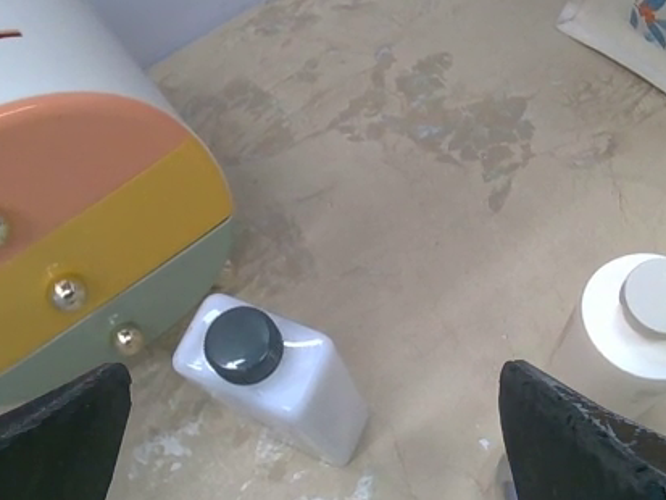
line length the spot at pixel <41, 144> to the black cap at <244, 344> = 137 millimeters
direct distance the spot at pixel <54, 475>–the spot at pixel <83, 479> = 13 millimeters
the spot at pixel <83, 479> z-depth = 121 millimeters
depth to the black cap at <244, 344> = 287 millimeters
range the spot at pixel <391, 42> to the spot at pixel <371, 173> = 147 millimeters
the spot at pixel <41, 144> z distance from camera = 302 millimeters
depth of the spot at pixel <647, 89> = 527 millimeters
